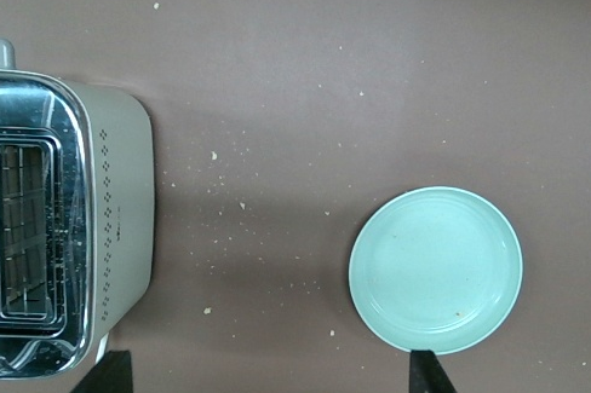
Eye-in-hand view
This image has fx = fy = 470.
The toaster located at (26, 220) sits 37.4 cm from the camera.
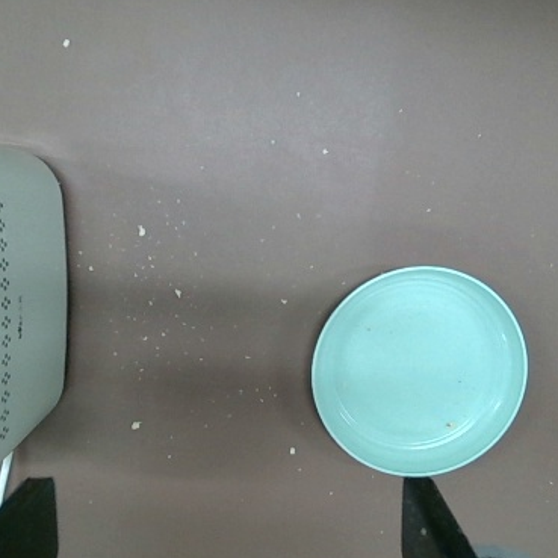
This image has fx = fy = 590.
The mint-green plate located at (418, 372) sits 55.2 cm from the camera.
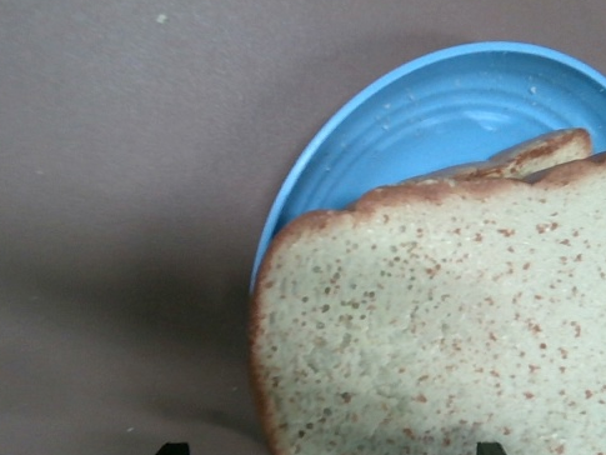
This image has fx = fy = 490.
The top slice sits 16.4 cm from the camera.
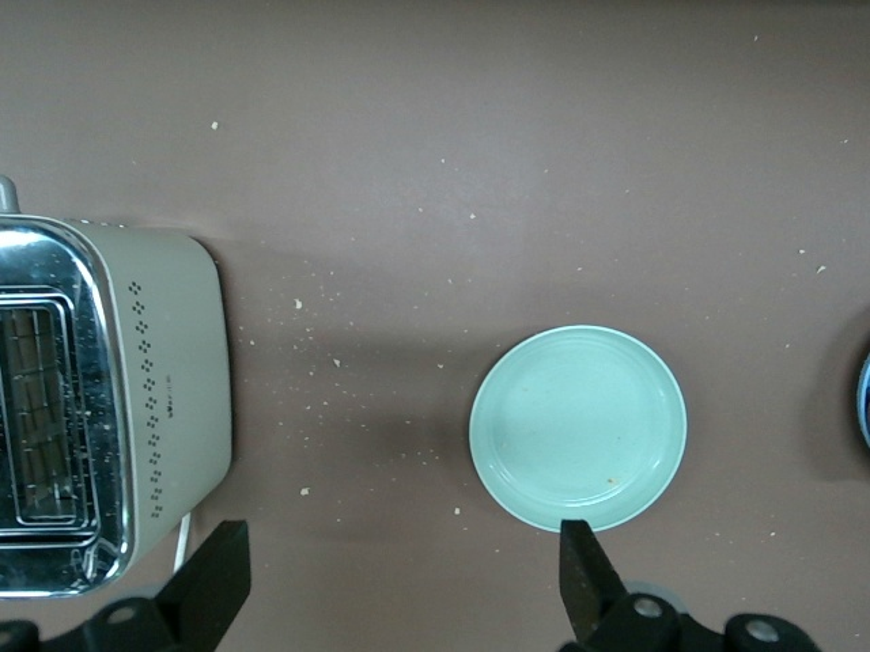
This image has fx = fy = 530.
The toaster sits 32.3 cm from the camera.
